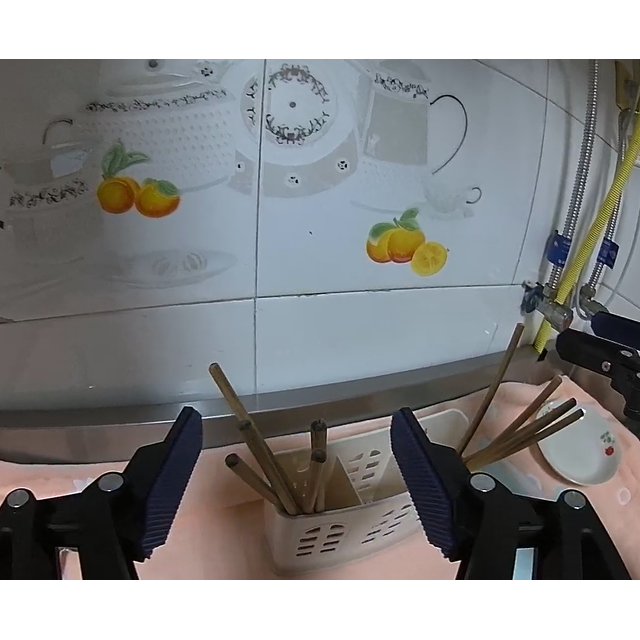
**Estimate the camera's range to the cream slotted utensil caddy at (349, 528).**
0.239 m

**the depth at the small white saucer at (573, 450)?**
0.421 m

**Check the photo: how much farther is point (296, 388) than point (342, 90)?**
0.137 m

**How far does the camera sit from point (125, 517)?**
0.066 m

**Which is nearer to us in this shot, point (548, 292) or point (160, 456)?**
point (160, 456)

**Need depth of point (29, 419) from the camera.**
0.253 m

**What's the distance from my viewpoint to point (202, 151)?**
0.220 m

